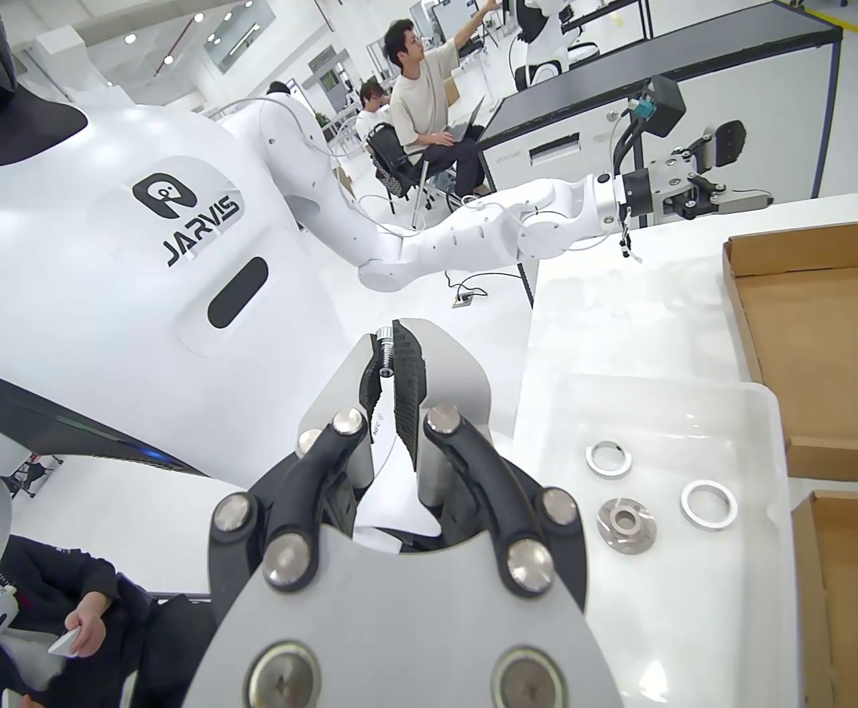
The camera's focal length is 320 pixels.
Tell me the distance between the small threaded bolt at (385, 335) and the round metal flange at (627, 524). In inches, please.
14.3 inches or so.
Which is at less depth: the small threaded bolt at (385, 335) or the round metal flange at (627, 524)?
The small threaded bolt is closer to the camera.
Does the round metal flange at (627, 524) surpass 1 inch in width? Answer yes or no.
yes
